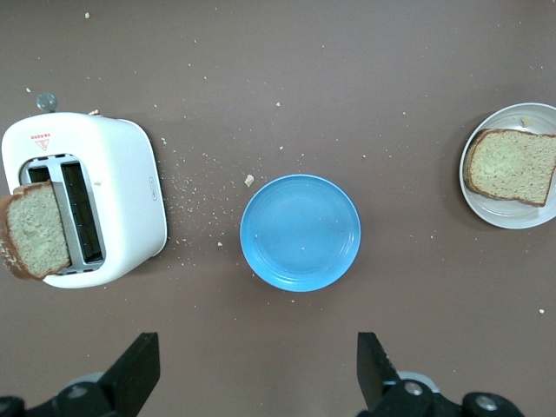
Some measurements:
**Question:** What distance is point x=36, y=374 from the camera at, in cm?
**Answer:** 63.1 centimeters.

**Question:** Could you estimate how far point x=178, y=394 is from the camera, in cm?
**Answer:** The depth is 63.3 centimeters.

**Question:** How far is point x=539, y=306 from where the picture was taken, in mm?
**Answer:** The depth is 588 millimeters.

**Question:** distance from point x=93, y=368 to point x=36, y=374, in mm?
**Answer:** About 110 millimeters, straight-line.

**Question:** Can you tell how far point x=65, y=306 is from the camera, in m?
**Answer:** About 0.607 meters from the camera.

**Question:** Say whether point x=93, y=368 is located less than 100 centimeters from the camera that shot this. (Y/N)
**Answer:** Y

